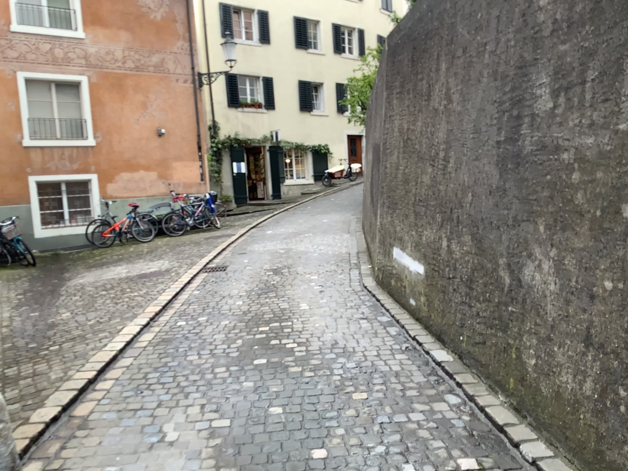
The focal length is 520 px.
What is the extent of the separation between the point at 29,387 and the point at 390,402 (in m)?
2.42

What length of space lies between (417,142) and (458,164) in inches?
37.4

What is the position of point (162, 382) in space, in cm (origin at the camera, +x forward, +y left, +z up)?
(357, 101, -101)

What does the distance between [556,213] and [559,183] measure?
0.47 ft

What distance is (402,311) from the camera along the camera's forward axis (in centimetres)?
483

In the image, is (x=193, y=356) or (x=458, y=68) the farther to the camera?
(x=193, y=356)

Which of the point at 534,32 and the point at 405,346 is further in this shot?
the point at 405,346

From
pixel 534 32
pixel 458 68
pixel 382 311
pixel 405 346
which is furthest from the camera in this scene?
pixel 382 311

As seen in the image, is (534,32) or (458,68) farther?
(458,68)

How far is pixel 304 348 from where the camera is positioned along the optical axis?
4.11m

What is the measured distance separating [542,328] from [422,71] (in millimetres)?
2662

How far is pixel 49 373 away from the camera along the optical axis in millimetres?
3762

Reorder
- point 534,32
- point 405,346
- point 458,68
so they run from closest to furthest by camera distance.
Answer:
1. point 534,32
2. point 458,68
3. point 405,346

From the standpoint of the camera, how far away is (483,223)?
3258 mm

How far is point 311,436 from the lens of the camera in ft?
9.10

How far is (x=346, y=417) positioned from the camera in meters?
2.98

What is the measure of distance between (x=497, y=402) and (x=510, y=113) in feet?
5.45

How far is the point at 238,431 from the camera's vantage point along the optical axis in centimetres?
286

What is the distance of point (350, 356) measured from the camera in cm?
391

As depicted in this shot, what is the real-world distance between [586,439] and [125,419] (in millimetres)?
2427

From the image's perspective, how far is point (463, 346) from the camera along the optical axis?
3531mm

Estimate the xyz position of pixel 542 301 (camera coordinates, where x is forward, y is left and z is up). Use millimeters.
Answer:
(2623, -1181, -334)

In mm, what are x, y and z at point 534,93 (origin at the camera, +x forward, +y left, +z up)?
(2738, -1194, 753)
